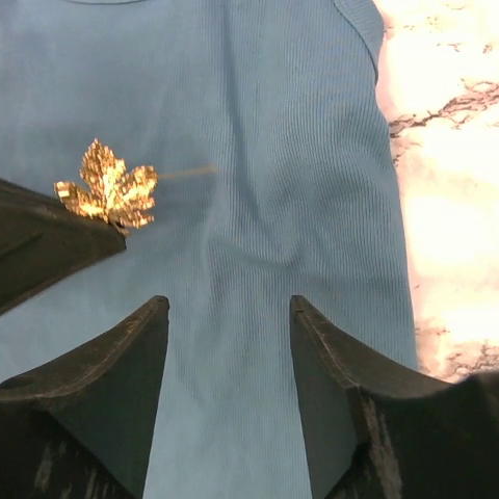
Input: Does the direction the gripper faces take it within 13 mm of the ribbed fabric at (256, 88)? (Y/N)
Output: N
